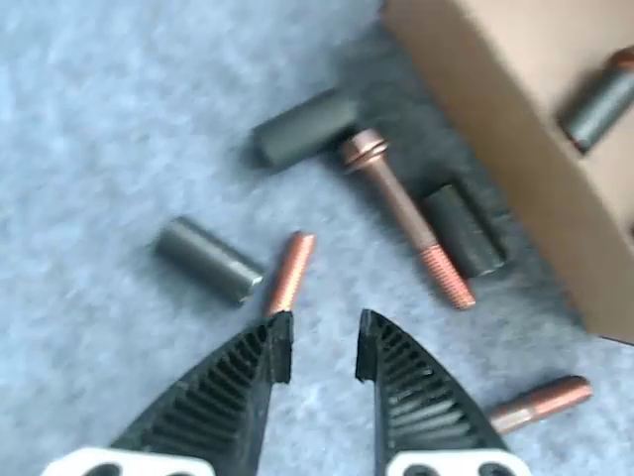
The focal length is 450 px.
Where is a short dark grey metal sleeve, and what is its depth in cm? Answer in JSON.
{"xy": [209, 260], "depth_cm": 14.5}
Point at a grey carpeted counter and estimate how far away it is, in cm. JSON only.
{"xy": [120, 99], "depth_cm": 16.0}
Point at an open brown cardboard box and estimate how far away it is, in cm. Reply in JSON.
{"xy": [495, 130], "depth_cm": 15.1}
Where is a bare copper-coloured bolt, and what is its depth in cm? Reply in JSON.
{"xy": [289, 271], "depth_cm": 15.7}
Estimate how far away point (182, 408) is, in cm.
8.7
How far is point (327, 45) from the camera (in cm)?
17.1
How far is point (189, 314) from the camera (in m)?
0.16
